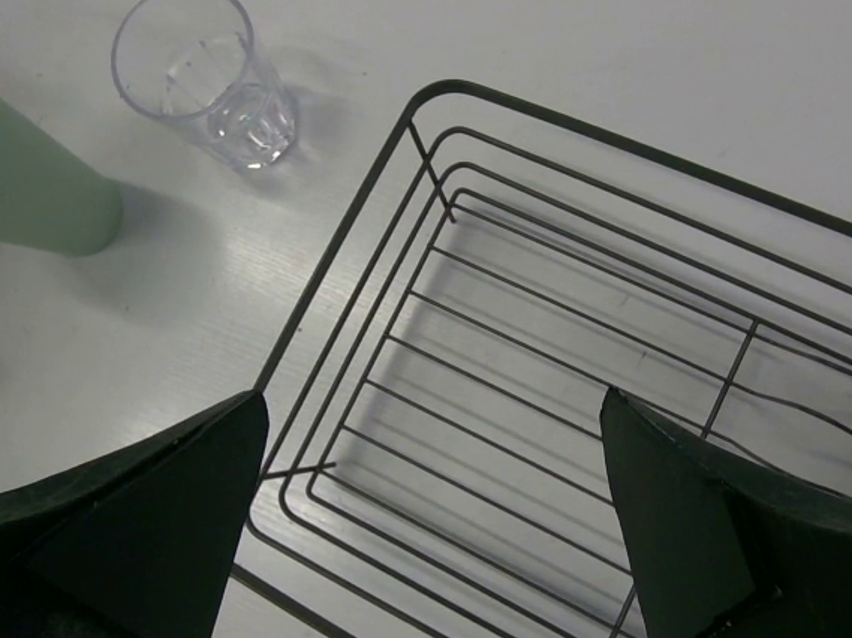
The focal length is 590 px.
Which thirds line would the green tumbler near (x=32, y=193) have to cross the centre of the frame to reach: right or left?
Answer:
Right.
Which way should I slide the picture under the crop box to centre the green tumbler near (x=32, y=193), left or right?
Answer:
Right.
